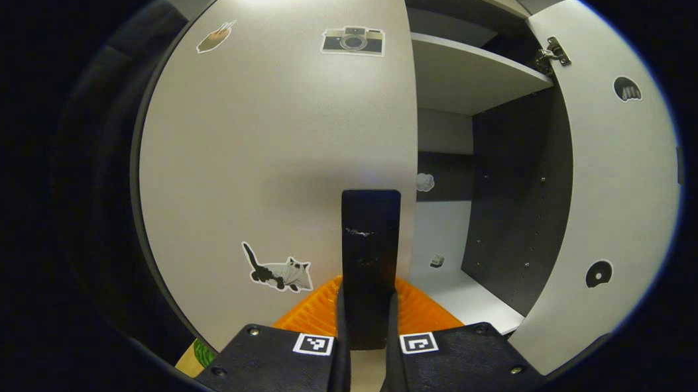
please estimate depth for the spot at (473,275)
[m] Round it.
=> That's 0.40 metres.
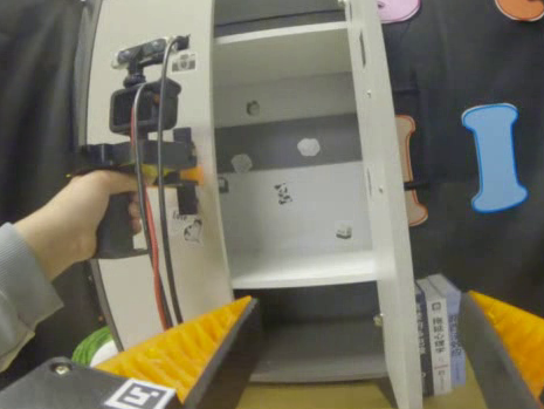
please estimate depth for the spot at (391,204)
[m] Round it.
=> That's 0.29 metres.
